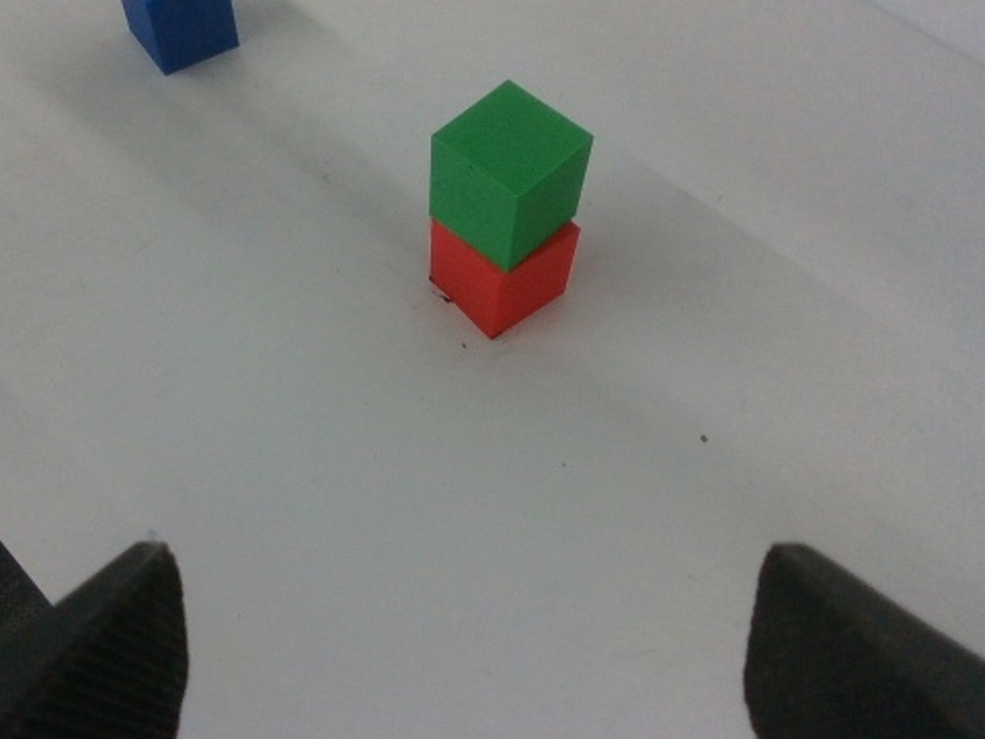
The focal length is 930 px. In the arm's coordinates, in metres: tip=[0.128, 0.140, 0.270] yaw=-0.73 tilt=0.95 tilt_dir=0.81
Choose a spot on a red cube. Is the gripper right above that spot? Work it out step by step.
Red cube: pixel (495, 296)
Going straight down, the gripper lands: below the image
Gap right in the image ≈ 0.038 m
Gap up in the image ≈ 0.232 m
Image right, in the arm's axes = (cos(yaw), sin(yaw)) = (cos(-0.73), sin(-0.73)) = (0.745, -0.667)
Image up, in the arm's axes = (-sin(yaw), cos(yaw)) = (0.667, 0.745)
Move = gap right * image right + gap up * image up = 0.038 * (0.745, -0.667) + 0.232 * (0.667, 0.745) = (0.183, 0.147) m
Goal = tip + move = (0.128, 0.140) + (0.183, 0.147) = (0.311, 0.287) m
Distance to move = sqrt(0.183^2 + 0.147^2) = 0.235 m
Lined up (within 0.02 m)? 0.235 >= 0.02, so no
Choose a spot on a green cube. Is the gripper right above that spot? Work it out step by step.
Green cube: pixel (509, 150)
Going straight down, the gripper lands: below the image
Gap right in the image ≈ 0.036 m
Gap up in the image ≈ 0.248 m
Image right, in the arm's axes = (cos(yaw), sin(yaw)) = (cos(-0.73), sin(-0.73)) = (0.745, -0.667)
Image up, in the arm's axes = (-sin(yaw), cos(yaw)) = (0.667, 0.745)
Move = gap right * image right + gap up * image up = 0.036 * (0.745, -0.667) + 0.248 * (0.667, 0.745) = (0.192, 0.161) m
Goal = tip + move = (0.128, 0.140) + (0.192, 0.161) = (0.320, 0.301) m
Distance to move = sqrt(0.192^2 + 0.161^2) = 0.251 m
Lined up (within 0.02 m)? 0.251 >= 0.02, so no
